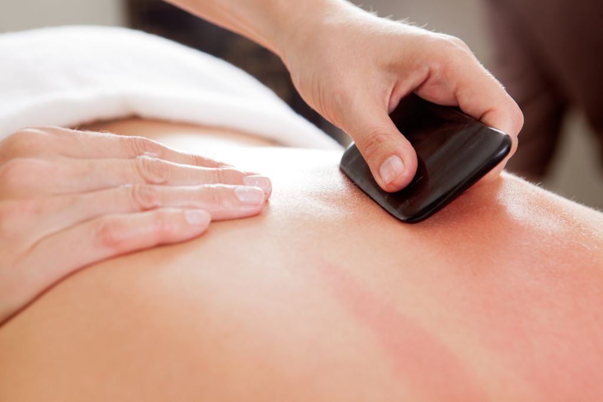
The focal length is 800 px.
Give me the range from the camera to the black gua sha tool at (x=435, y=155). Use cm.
29.7 cm

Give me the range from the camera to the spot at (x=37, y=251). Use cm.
26.9 cm

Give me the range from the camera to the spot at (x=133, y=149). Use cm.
30.0 cm

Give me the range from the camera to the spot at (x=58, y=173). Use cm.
28.1 cm

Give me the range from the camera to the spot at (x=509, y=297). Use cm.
26.0 cm

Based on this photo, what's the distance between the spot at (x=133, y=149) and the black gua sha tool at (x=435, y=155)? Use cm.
11.3 cm

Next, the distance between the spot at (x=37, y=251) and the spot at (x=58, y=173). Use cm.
2.9 cm

